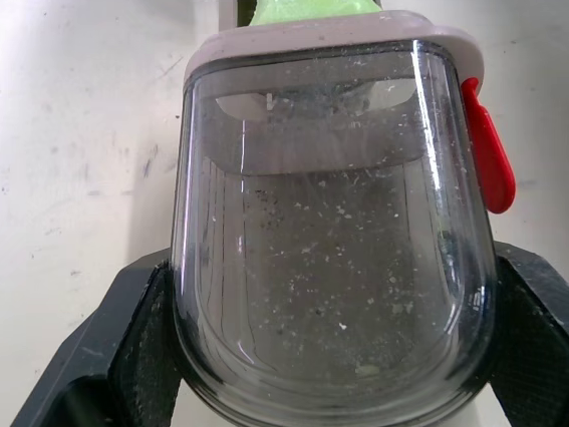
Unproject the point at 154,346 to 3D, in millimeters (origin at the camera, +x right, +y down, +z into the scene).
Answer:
(-24, 25, 73)

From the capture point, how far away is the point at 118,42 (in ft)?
0.576

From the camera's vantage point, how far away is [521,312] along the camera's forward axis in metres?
0.069

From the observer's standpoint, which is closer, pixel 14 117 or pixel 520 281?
pixel 520 281

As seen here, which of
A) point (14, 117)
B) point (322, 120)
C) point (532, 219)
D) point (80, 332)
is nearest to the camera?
point (80, 332)

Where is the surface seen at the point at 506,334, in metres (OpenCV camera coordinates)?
(0.043, 0.023, 0.075)

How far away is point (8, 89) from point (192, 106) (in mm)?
134

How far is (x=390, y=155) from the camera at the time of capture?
0.262ft

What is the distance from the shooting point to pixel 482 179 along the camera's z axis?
0.284 feet

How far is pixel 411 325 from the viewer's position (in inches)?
2.74

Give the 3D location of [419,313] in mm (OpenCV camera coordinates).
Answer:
(24, 18, 70)

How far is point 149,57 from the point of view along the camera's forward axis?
16.8cm

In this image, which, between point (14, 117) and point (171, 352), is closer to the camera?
point (171, 352)

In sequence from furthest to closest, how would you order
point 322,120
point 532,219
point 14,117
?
point 14,117
point 532,219
point 322,120

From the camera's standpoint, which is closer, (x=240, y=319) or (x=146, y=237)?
(x=240, y=319)

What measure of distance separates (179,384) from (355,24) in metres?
0.089

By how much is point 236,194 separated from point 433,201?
39 mm

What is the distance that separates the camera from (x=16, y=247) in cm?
13.5

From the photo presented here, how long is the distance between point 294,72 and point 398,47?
0.023 m

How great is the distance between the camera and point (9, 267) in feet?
0.430

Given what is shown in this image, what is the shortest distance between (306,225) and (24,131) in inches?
5.56

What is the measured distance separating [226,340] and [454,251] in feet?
0.148

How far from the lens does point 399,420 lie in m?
0.068
